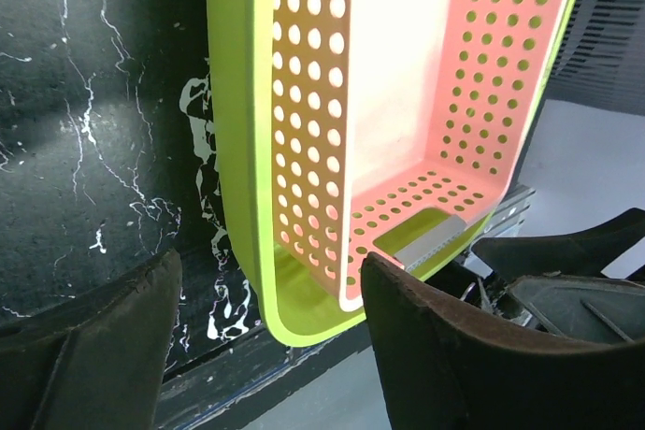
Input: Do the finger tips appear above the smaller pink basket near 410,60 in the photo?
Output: No.
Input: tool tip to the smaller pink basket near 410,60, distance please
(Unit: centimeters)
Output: 24.7 centimeters.
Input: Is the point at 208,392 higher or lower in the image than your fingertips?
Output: Lower.
